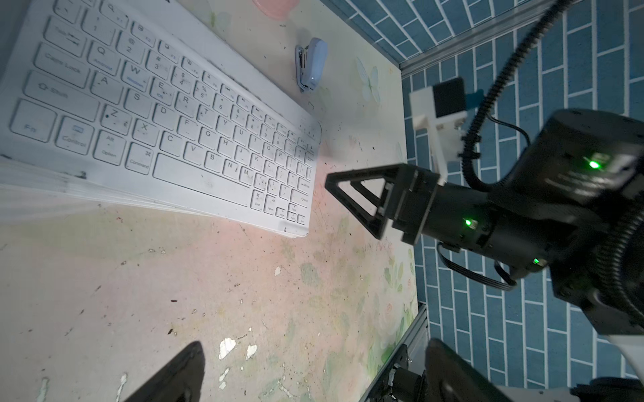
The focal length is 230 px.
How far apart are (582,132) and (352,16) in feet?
1.599

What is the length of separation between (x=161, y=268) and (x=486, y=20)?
2.661 ft

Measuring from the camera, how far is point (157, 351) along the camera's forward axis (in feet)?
0.658

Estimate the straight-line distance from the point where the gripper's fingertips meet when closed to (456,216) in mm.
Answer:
160

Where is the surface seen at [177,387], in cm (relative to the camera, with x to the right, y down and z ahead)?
(-4.3, 5.1, 7.0)

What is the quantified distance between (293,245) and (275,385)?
6.79 inches

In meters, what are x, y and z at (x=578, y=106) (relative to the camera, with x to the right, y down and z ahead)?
(0.576, -0.222, 0.493)

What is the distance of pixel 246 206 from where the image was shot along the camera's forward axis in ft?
0.785

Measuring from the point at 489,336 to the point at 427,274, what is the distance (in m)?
0.224

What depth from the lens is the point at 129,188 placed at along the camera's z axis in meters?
0.172

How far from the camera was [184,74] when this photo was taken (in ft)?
0.667

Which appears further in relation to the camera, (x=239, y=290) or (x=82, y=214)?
(x=239, y=290)

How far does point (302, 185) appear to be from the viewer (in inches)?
11.84

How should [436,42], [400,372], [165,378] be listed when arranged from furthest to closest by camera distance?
[436,42] > [400,372] > [165,378]

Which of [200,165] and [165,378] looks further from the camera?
[200,165]

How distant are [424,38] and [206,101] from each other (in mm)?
623

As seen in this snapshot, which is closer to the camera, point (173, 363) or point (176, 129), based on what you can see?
point (173, 363)

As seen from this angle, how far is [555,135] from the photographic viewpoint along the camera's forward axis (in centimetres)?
14.2

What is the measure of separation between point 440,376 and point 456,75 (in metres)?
0.766

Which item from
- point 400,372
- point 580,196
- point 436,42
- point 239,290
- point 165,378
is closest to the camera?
point 165,378

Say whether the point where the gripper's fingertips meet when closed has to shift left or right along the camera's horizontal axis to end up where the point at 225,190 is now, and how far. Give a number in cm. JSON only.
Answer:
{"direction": "left", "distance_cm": 9.0}

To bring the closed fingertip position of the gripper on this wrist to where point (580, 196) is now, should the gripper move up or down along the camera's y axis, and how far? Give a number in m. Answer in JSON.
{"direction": "up", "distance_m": 0.061}

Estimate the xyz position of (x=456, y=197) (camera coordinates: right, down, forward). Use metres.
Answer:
(0.122, -0.013, 0.195)

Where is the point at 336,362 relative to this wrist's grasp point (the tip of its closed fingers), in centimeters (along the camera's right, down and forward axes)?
(3.8, 19.4, 30.0)

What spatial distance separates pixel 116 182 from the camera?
0.546ft

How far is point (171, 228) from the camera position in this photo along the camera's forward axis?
21.1 centimetres

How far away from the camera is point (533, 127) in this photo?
54.2 cm
